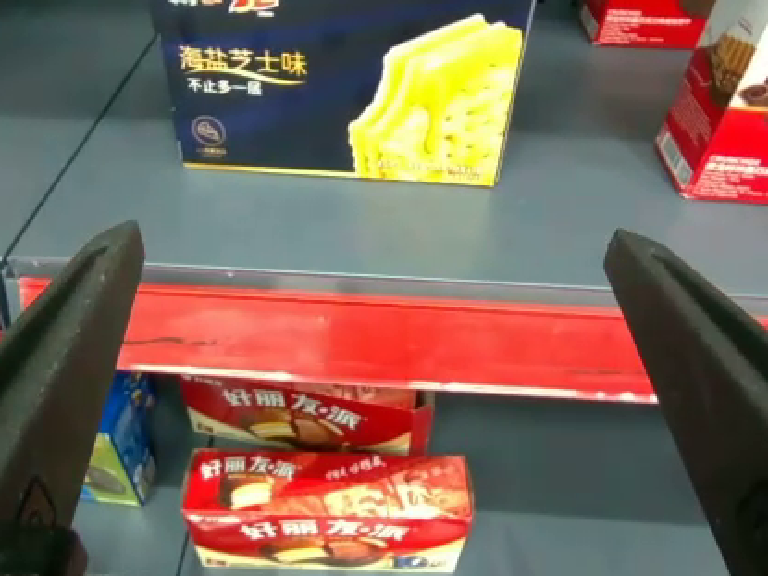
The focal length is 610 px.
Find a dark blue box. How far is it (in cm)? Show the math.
Pixel: (339, 58)
Edge pixels: (162, 40), (520, 62)
Apparent size = √((520 − 162)² + (62 − 40)²) = 359 px
Real size ≈ 15.9 cm
Depth = focal length × real size / apparent size = 610 × 15.9 / 359 = 27.0 cm
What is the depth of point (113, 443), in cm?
54.0
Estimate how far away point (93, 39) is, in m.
0.435
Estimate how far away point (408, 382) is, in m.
0.267
